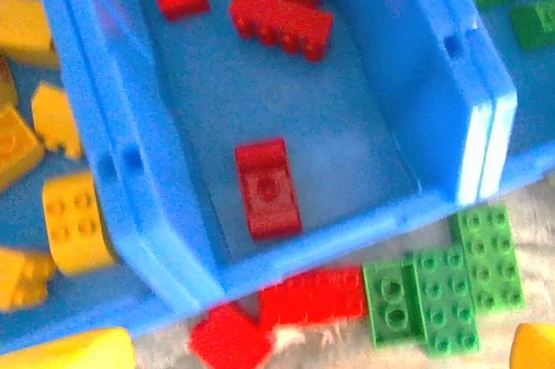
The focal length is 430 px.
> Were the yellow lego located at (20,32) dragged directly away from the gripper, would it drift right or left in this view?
Left
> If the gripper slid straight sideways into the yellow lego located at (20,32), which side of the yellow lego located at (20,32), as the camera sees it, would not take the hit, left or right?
Left
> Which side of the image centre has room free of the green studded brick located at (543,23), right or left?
Left
